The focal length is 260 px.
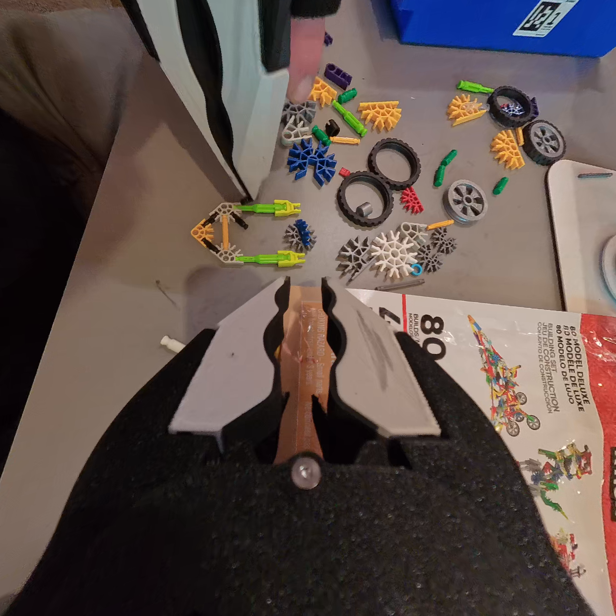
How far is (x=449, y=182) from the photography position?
22.6 centimetres

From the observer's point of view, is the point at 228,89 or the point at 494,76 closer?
the point at 228,89

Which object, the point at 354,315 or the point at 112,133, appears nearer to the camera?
the point at 354,315

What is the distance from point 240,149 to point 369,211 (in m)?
0.11

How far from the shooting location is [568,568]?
175 mm

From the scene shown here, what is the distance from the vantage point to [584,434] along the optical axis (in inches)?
7.63

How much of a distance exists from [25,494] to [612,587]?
37.4 centimetres

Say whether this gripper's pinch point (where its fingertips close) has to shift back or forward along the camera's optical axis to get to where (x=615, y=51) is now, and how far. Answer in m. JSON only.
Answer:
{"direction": "forward", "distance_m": 0.156}

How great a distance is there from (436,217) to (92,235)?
9.90 inches

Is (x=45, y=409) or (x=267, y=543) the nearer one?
(x=267, y=543)

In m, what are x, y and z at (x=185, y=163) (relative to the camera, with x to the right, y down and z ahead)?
(-0.087, -0.103, 0.184)

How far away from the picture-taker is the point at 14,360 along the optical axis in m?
0.17

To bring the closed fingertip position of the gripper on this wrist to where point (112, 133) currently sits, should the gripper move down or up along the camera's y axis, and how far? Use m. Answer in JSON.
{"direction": "up", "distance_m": 0.197}

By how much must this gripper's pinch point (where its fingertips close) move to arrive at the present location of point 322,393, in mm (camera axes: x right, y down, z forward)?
(8, 67, 4)

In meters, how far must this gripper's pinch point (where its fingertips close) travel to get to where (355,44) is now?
0.24

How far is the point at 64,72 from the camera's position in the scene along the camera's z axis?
28.0 cm

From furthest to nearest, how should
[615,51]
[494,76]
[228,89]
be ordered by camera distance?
[615,51], [494,76], [228,89]

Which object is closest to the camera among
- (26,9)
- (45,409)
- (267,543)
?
(267,543)

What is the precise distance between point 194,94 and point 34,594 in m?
0.16

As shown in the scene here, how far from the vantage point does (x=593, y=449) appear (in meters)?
0.19

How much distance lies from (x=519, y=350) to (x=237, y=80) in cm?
24.7

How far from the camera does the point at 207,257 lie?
0.573ft

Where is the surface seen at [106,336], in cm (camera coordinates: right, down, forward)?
(-12.0, 1.7, 15.4)

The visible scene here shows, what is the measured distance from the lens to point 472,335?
7.56 inches

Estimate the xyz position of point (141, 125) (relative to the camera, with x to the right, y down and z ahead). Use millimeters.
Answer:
(-117, -129, 182)

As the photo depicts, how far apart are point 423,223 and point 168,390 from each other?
0.704 ft

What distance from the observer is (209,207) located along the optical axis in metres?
0.18
